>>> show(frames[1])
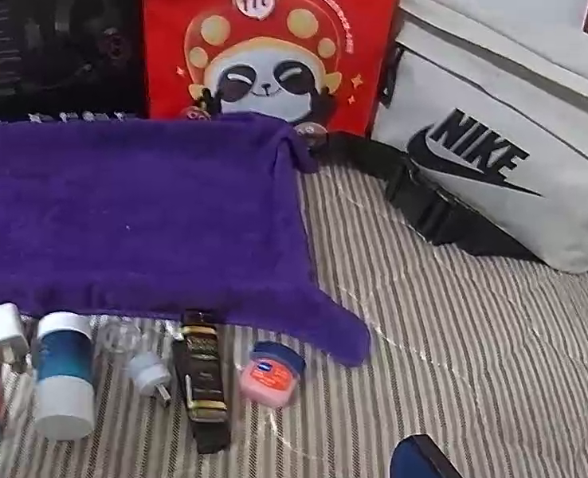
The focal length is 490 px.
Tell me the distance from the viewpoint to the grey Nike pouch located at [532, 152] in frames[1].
0.398 meters
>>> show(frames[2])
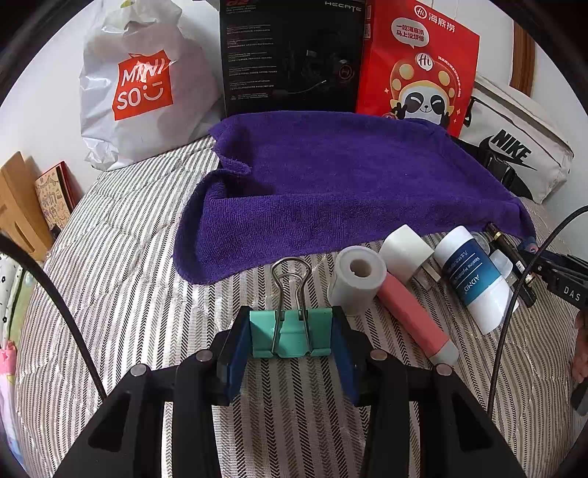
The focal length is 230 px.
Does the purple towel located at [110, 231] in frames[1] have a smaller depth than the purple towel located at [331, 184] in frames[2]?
no
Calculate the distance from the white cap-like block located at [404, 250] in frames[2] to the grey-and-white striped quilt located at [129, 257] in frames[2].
0.207 meters
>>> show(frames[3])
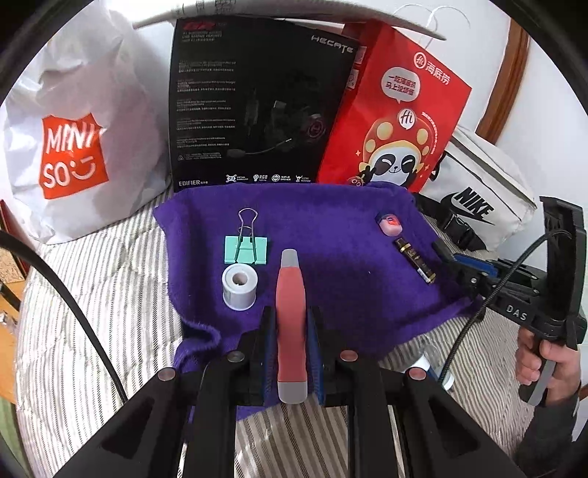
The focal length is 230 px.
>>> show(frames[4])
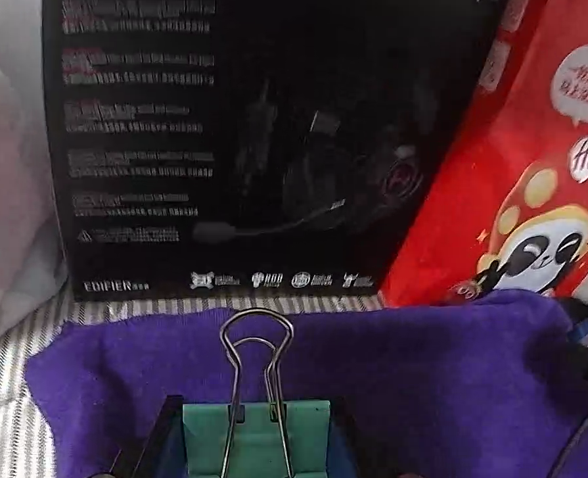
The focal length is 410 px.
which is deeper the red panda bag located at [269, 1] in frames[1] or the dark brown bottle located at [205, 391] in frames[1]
the red panda bag
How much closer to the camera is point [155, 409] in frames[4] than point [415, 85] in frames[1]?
0.280 meters
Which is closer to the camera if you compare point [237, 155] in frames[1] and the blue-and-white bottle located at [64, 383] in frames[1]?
the blue-and-white bottle located at [64, 383] in frames[1]
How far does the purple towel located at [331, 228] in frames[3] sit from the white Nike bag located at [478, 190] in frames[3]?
0.338 meters
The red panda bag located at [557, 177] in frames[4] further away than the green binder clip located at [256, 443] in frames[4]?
yes
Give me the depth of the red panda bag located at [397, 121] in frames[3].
0.255 meters
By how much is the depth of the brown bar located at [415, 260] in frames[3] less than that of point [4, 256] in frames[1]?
0.077 meters
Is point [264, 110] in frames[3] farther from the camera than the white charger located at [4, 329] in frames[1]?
no
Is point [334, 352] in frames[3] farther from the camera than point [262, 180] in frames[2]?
no
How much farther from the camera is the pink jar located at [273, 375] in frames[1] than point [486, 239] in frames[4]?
0.047 meters
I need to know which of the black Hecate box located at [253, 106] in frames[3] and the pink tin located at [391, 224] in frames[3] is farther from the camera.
the pink tin
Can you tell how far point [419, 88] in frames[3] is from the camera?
0.214 meters
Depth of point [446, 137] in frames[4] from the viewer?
0.210 meters
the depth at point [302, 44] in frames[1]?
0.435 meters
